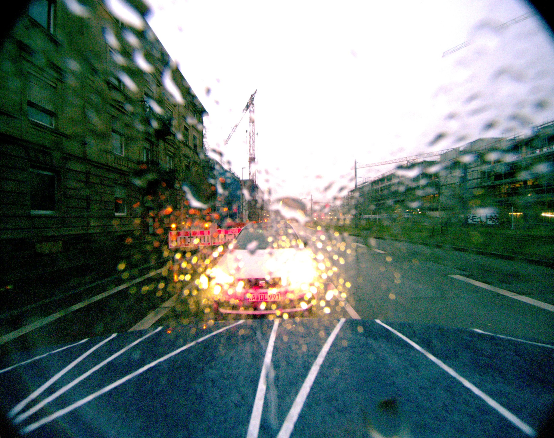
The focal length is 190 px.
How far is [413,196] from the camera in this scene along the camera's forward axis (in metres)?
65.2

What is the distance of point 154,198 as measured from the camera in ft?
50.1

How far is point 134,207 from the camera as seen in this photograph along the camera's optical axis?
12.6 metres

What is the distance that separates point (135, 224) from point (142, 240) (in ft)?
3.70

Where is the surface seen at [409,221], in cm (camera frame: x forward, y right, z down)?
(4216, 2840, 12)

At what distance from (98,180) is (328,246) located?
12698mm

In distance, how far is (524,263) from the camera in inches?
223

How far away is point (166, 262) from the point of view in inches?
392

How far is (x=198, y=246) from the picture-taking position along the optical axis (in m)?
10.8

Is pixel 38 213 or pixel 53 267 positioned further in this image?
pixel 38 213

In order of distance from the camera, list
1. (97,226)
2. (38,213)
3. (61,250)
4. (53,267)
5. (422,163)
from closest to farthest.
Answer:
(53,267) → (38,213) → (61,250) → (97,226) → (422,163)

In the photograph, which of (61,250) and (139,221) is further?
(139,221)

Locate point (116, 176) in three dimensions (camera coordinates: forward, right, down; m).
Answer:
(11.17, -9.27, -2.53)

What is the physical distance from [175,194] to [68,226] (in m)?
9.14

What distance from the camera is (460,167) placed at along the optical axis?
5022 cm

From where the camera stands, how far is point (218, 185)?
80.2 ft

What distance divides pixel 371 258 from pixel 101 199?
13.4 metres

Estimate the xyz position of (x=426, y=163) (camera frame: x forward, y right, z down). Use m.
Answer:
(63.58, 48.58, -18.65)

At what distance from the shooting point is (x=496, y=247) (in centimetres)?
952

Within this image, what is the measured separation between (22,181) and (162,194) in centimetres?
833

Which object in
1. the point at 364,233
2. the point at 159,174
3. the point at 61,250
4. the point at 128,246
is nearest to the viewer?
the point at 61,250

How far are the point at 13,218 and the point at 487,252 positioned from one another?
17.5m

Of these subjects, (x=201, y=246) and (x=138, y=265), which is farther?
(x=201, y=246)
